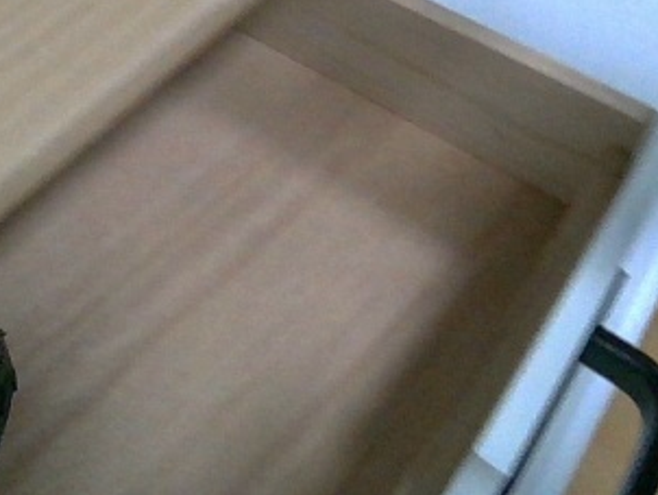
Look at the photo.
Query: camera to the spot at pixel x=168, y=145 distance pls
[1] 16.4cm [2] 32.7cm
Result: 2
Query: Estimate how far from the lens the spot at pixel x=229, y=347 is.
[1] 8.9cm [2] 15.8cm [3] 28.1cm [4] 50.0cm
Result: 3
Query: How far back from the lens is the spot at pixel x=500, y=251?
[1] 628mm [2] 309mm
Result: 2
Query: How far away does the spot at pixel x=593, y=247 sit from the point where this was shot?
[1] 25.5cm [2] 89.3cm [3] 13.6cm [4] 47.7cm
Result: 1
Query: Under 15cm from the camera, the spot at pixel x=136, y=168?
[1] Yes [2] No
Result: 2
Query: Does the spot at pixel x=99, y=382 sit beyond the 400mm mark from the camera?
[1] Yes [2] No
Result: 2
